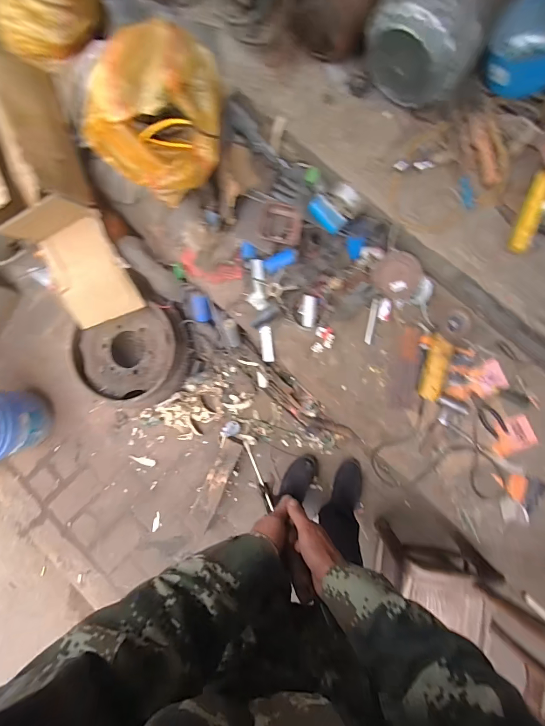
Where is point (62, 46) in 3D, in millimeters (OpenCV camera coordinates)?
(-659, -991, 1127)

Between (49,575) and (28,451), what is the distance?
0.689 meters

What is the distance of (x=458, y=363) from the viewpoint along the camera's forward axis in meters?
1.129

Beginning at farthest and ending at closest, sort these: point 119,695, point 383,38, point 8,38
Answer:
1. point 8,38
2. point 383,38
3. point 119,695

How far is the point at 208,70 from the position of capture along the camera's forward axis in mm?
886

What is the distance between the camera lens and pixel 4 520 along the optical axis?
1750 millimetres

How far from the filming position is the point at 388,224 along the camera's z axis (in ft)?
3.510

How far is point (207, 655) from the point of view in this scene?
0.395 m

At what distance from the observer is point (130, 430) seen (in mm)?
1454

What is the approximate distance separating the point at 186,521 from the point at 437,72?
1.593 m

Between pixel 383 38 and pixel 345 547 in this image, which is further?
pixel 345 547

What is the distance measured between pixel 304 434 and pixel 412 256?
28.69 inches

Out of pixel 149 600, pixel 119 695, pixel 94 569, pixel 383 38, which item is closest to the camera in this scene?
pixel 119 695

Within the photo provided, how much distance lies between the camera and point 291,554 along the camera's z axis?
0.538 m

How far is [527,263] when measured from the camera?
964 millimetres

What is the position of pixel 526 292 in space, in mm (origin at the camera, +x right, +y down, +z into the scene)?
(691, -191, 981)

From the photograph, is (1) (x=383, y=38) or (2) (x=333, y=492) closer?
(1) (x=383, y=38)

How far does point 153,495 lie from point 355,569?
1.162 m

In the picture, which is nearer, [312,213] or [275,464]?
[312,213]

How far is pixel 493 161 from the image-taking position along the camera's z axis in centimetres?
98.0

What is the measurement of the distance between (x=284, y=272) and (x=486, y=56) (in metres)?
0.748

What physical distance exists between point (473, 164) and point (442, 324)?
46.1 centimetres

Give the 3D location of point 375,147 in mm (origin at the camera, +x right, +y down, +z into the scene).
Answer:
(296, -619, 1032)
